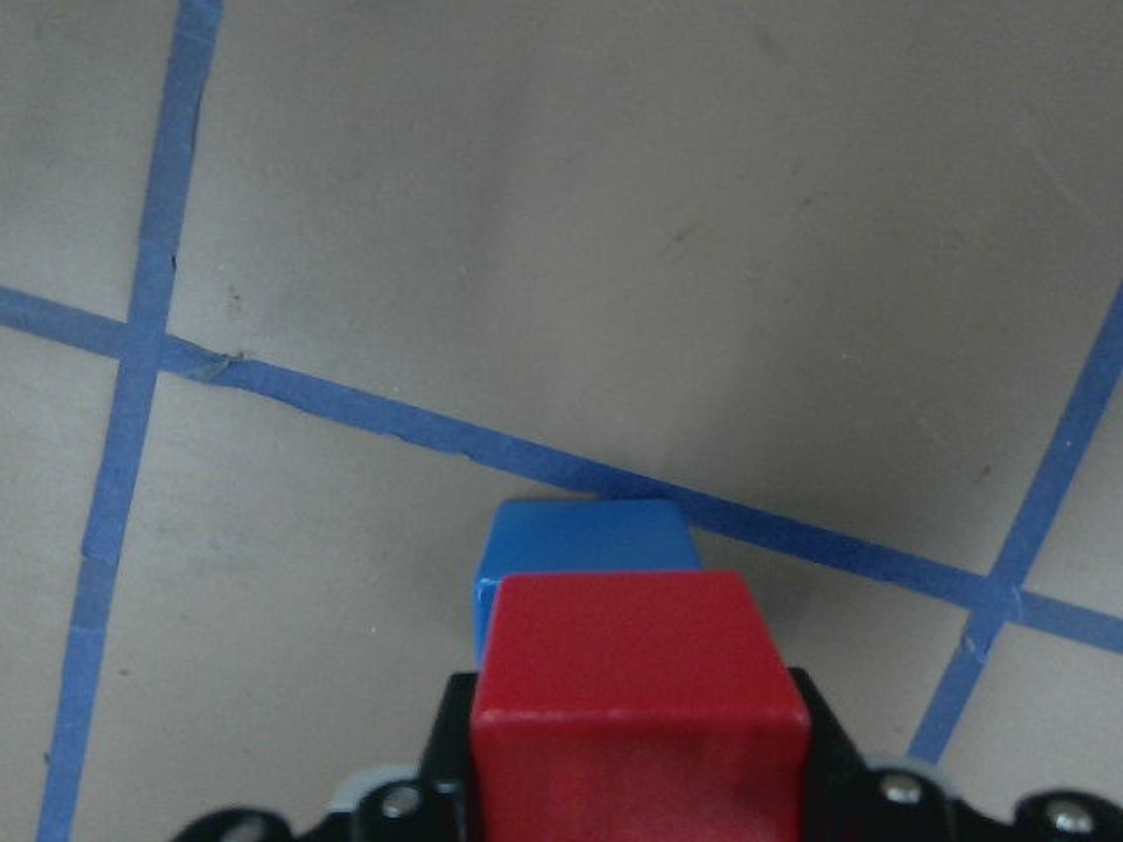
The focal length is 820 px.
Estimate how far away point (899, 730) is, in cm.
23.0
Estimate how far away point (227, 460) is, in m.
0.214
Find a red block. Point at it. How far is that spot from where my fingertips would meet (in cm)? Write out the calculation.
Where the fingertips would meet: pixel (625, 716), depth ≈ 16.0 cm
Red block: pixel (641, 714), depth ≈ 12.0 cm
Forward = object depth − fingertip depth = 12.0 − 16.0 = -4.0 cm
Right of the fingertips ≈ -0.1 cm
Down from the fingertips ≈ -1.5 cm
Distance = √(forward² + right² + down²) = √((-4.0)² + (-0.1)² + (-1.5)²) = 4.3 cm
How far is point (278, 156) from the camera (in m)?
0.195
